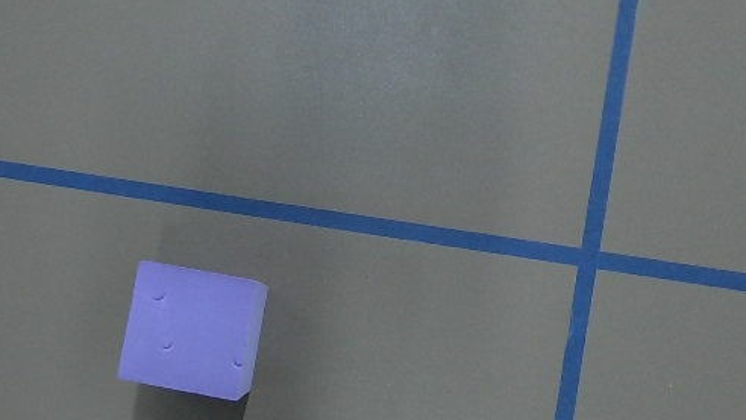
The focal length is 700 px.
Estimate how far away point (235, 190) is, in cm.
40.9
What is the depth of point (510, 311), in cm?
39.3
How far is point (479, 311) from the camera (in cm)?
39.5
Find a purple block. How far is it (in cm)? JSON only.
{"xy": [193, 320], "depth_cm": 34.6}
